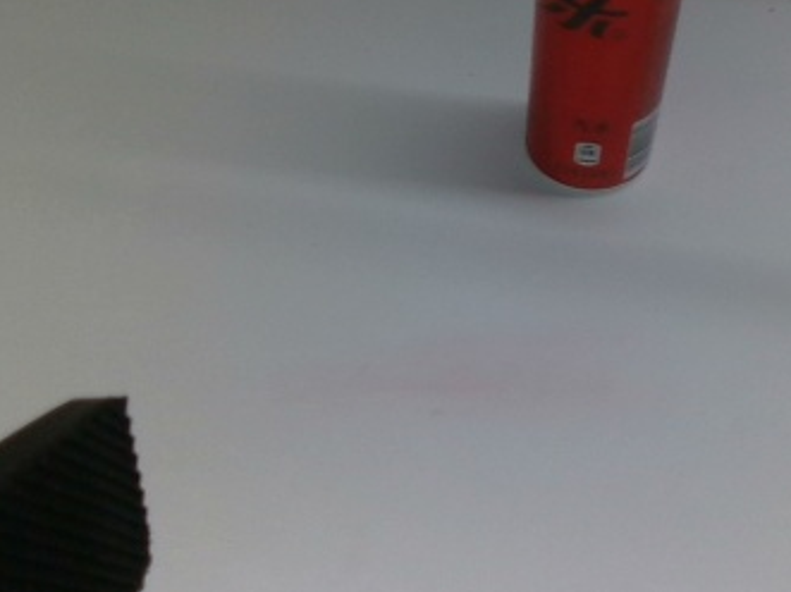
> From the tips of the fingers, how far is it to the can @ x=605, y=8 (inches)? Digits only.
11.4
